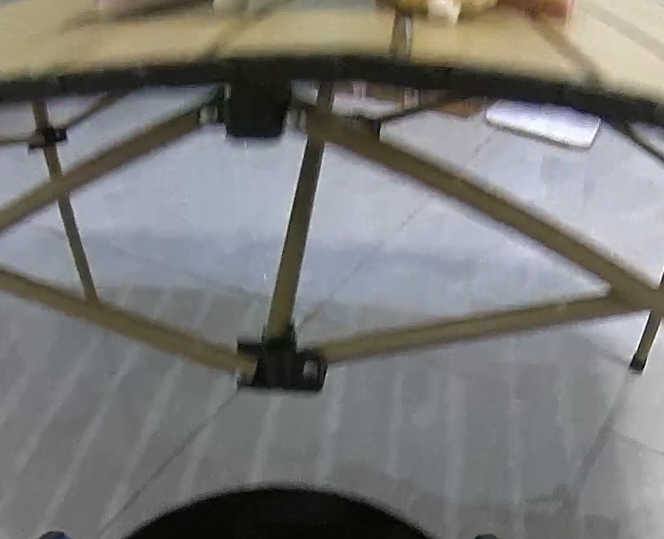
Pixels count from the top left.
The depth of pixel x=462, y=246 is 1.054 m.
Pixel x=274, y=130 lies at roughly 0.243 m from the camera.
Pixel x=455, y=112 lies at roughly 1.663 m from the camera.
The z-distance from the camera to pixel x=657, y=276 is 1.010 m.
